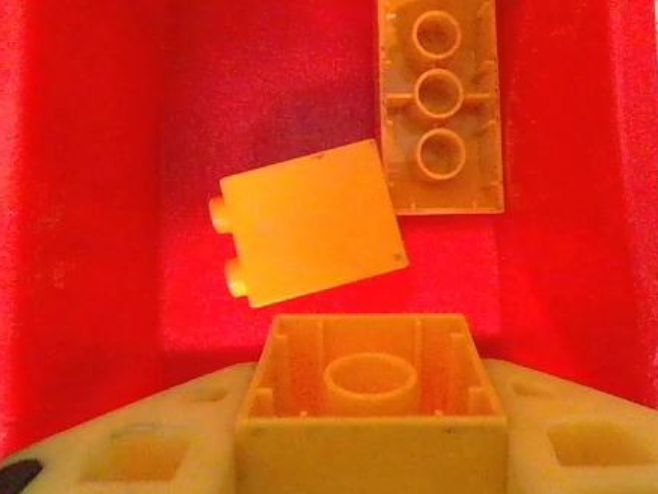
To slide the red tray at 134,21 to the nearest side edge of the photo, which way should it move, right or left?
Left

Which side, right or left, should the arm veer to deliberately nudge the red tray at 134,21?
Left

